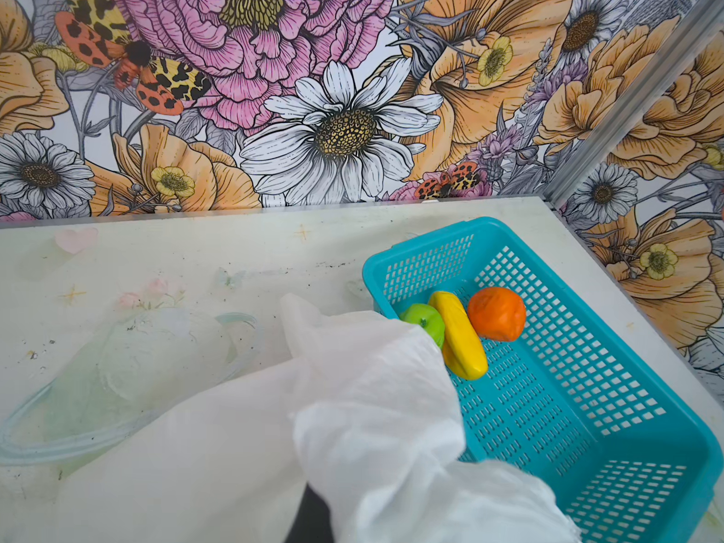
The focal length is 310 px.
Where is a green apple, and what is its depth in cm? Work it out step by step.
Location: (422, 314)
Opposite edges: (409, 307), (444, 332)
Span in the image = √((444 − 409)² + (332 − 307)²) = 43 px
Real span ≈ 5.2 cm
Depth = focal length × real span ÷ span in the image = 310 × 5.2 ÷ 43 = 37.5 cm
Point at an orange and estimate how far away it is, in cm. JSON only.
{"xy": [496, 309], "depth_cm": 43.3}
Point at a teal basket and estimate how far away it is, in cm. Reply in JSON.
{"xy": [570, 410], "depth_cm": 43.1}
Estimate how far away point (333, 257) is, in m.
0.527
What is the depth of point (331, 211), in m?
0.590
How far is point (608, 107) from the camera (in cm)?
62.4
